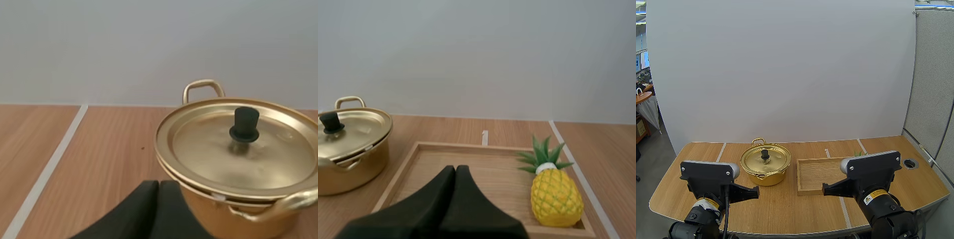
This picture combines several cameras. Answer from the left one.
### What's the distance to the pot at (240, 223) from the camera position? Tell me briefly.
Measured from the camera, the pot at (240, 223) is 240mm away.

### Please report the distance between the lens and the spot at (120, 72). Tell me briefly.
The spot at (120, 72) appears at a camera distance of 478mm.

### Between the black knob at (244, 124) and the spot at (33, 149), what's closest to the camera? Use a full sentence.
Of the two, the black knob at (244, 124) and the spot at (33, 149), the one nearest the camera is the black knob at (244, 124).

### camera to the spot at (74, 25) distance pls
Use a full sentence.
From where the picture was taken, the spot at (74, 25) is about 448mm away.

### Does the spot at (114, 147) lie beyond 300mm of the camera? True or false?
True

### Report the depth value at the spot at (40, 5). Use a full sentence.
The estimated depth of the spot at (40, 5) from the camera is 438mm.

